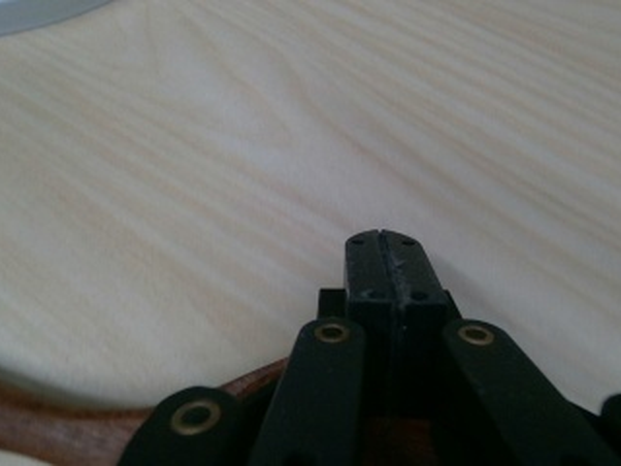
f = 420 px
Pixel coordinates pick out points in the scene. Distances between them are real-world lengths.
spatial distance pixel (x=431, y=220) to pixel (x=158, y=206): 83 mm
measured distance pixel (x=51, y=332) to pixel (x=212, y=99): 86 mm
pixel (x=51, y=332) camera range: 120 mm
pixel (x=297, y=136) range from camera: 138 mm
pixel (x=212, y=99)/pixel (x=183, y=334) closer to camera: pixel (x=183, y=334)
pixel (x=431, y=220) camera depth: 125 mm
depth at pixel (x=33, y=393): 115 mm
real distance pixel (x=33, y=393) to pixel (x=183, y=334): 41 mm
